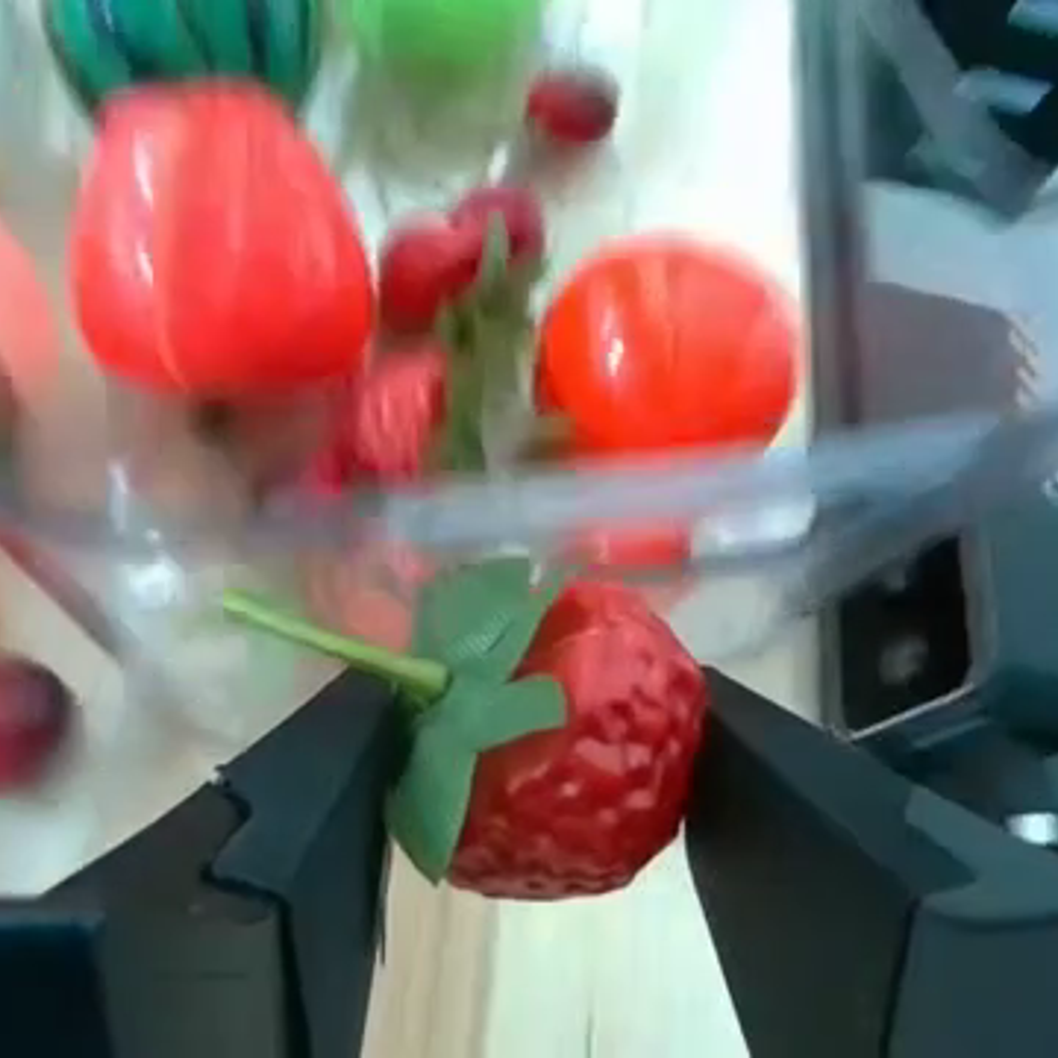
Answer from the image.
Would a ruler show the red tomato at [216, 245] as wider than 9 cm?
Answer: No.
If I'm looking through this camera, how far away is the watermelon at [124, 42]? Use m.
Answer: About 0.195 m.
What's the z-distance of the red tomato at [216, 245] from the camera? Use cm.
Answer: About 16.6 cm.
